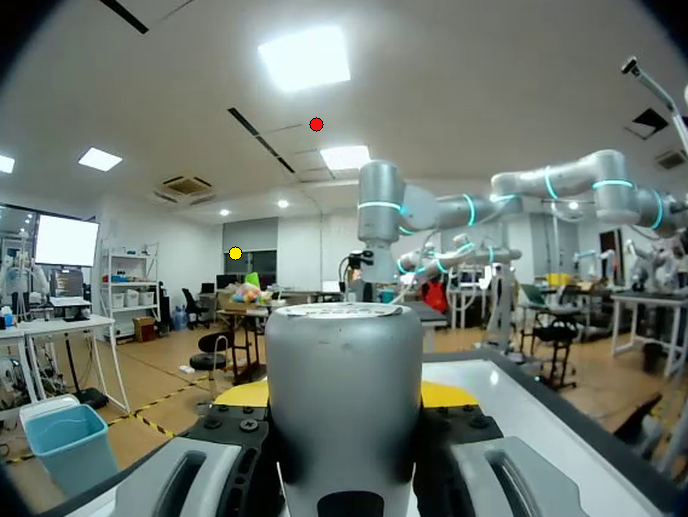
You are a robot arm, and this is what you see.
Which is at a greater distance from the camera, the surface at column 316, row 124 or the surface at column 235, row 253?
surface at column 235, row 253
